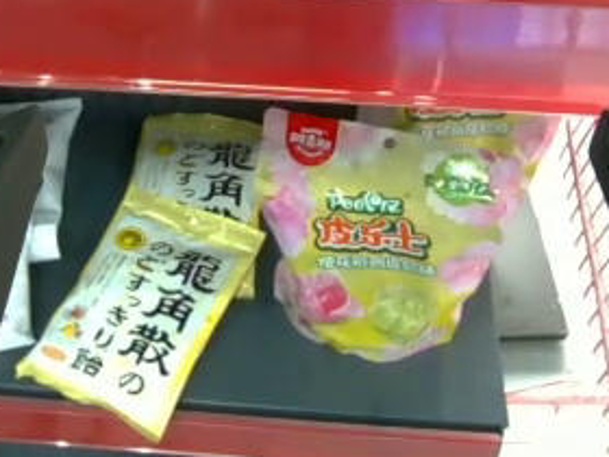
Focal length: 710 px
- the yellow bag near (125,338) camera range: 55.7 centimetres
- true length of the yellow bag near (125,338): 18.1 centimetres
